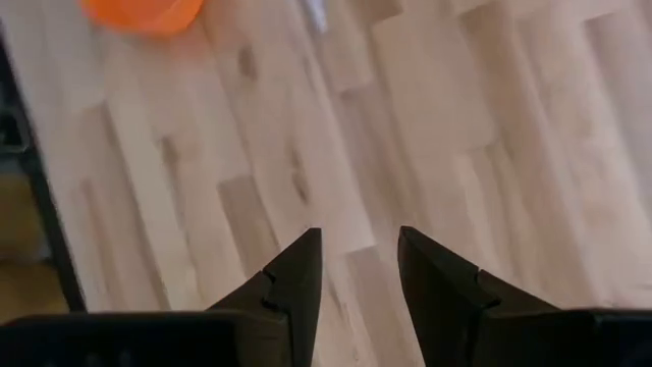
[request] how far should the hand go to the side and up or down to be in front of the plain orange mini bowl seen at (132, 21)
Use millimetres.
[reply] 192 mm left, 89 mm up
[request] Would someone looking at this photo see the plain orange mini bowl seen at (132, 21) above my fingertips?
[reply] yes
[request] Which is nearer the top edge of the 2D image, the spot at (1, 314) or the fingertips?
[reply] the fingertips
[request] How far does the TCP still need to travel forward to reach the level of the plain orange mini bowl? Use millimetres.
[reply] approximately 232 mm
